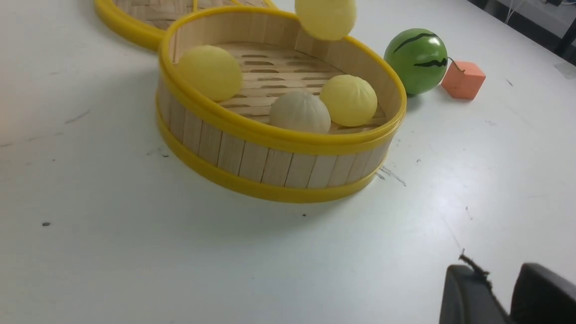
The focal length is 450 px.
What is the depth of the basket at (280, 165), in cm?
35.8
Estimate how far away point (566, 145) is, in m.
0.575
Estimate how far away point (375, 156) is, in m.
0.379
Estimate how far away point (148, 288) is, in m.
0.272
